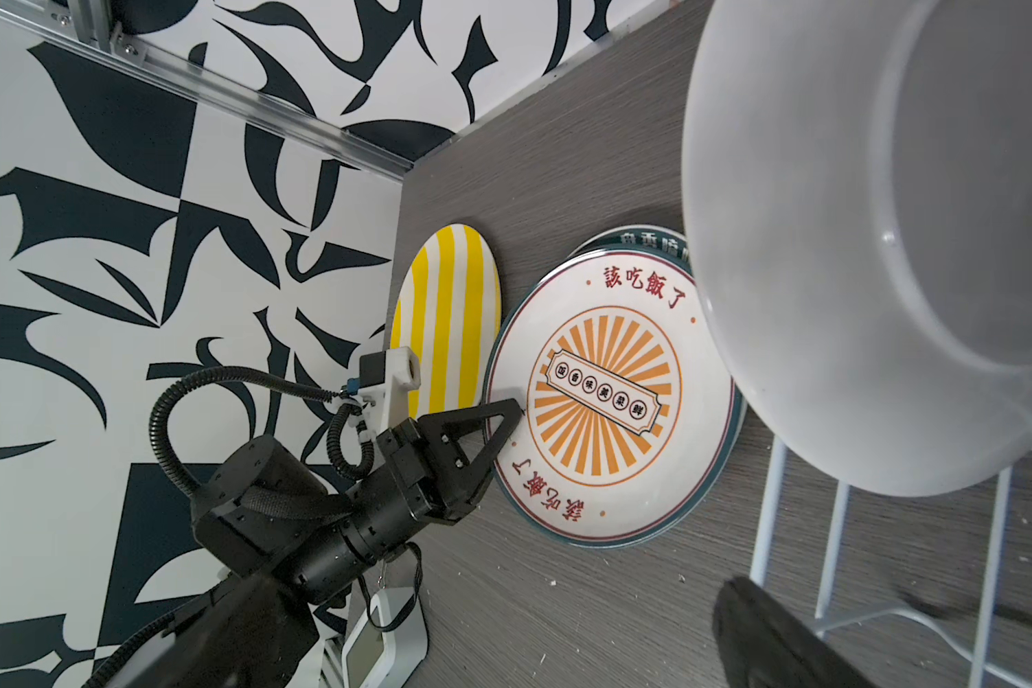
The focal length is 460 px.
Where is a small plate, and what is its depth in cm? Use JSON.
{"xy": [613, 455], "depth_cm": 33.1}
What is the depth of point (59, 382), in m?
0.55
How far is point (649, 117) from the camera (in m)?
0.38
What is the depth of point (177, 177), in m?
0.63
